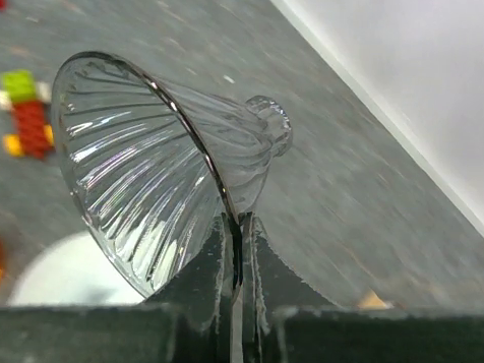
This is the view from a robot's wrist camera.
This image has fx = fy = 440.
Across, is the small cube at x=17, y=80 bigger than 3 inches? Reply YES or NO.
NO.
